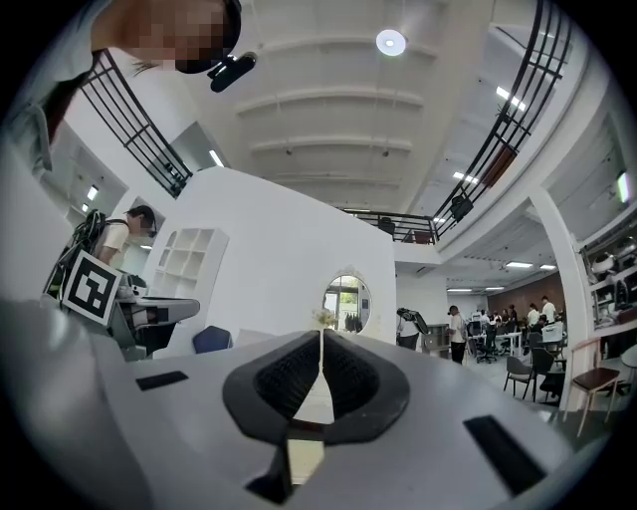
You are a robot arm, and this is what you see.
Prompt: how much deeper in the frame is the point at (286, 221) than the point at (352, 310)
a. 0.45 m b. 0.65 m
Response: a

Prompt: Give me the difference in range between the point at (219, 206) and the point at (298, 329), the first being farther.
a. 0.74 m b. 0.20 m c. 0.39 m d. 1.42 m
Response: a

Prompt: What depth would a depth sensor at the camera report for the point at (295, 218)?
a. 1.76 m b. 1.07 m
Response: a

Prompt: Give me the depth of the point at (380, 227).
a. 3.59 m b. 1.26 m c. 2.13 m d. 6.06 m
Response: a

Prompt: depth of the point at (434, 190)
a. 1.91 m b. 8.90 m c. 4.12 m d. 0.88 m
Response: c

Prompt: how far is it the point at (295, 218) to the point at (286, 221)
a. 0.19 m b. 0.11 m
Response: b

